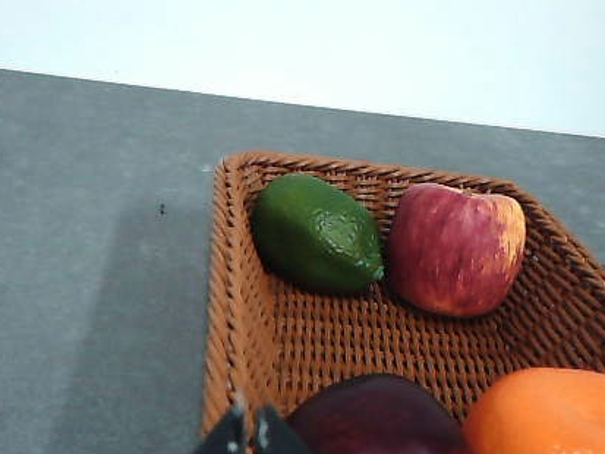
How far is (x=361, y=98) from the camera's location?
0.74 meters

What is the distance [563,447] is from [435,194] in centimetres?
16.5

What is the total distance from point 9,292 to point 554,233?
0.30 meters

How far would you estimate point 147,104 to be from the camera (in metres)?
0.66

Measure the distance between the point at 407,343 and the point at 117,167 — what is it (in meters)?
0.28

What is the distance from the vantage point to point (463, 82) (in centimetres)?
74.1

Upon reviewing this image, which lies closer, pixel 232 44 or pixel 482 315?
pixel 482 315

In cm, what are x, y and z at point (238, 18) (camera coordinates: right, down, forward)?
(-6.5, -20.9, 68.2)

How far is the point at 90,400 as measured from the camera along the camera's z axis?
0.29 m

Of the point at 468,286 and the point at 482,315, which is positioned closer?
the point at 468,286

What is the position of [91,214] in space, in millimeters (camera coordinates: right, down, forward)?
(-143, -9, 445)

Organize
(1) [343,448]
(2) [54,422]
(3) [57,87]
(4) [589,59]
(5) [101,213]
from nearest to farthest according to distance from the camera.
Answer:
(1) [343,448] → (2) [54,422] → (5) [101,213] → (3) [57,87] → (4) [589,59]

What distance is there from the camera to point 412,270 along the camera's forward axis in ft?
1.17

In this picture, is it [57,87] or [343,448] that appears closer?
[343,448]

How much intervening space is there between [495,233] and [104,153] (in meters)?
0.33

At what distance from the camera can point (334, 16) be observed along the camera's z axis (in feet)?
2.27

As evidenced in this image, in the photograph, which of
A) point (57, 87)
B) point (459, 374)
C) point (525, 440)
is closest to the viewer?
point (525, 440)

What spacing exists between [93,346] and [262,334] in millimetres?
90

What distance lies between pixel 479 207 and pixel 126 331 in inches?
7.60

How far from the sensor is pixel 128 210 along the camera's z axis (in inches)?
18.05

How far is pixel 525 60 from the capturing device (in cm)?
73.6

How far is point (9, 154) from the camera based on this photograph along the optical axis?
0.51 metres

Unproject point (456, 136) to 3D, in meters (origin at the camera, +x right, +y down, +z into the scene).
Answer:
(0.160, -0.093, 0.717)
